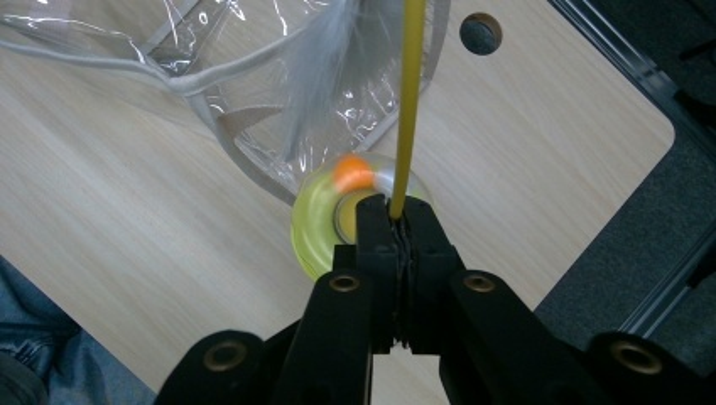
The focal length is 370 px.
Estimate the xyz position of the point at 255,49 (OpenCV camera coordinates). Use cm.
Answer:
(-10.8, -16.2, 38.9)

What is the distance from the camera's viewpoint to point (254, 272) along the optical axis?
37.8 centimetres

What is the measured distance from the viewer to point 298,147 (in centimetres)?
38.7

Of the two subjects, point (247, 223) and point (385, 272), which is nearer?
point (385, 272)

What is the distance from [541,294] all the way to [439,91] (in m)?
0.248

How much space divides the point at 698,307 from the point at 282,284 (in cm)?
130.2

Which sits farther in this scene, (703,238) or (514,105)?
(703,238)

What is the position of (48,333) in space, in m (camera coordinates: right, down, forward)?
(-0.354, 0.150, 0.417)

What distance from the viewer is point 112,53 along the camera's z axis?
37.7 cm

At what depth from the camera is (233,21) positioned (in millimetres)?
388

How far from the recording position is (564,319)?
1047 mm

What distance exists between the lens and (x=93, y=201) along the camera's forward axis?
14.59 inches

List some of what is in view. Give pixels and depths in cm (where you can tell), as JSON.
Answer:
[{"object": "thin yellow rod", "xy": [409, 102]}, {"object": "round yellow-green translucent disc toy", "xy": [326, 221], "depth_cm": 16.5}, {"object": "clear plastic zip pouch", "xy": [210, 51]}]

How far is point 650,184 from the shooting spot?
3.567 ft

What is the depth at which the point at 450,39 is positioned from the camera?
0.407 metres

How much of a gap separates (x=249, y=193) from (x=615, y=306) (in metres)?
1.138

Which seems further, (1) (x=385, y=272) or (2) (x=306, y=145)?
(2) (x=306, y=145)

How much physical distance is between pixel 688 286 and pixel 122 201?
142.6 centimetres
